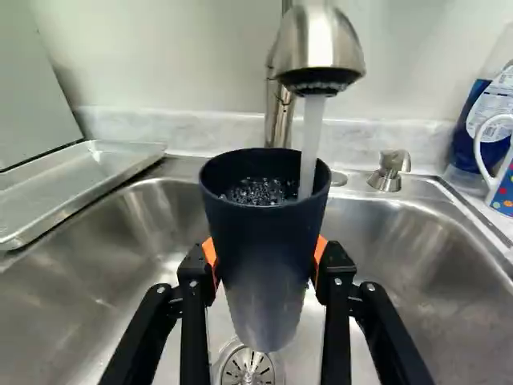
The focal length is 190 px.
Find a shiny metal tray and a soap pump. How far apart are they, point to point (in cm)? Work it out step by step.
Shiny metal tray: at (80, 200), depth ≈ 26.5 cm
Soap pump: at (390, 169), depth ≈ 31.1 cm
Difference across the image ≈ 46.6 cm
Depth difference = 31.1 - 26.5 = 4.6 cm
Total distance = sqrt(difference across the image^2 + depth difference^2) = sqrt(46.6^2 + 4.6^2) = 46.8 cm
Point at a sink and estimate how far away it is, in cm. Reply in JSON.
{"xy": [416, 233], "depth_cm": 30.0}
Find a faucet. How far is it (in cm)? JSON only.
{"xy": [321, 44], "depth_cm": 9.8}
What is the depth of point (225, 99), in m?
0.414
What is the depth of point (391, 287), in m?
0.347
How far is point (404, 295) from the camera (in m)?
0.330
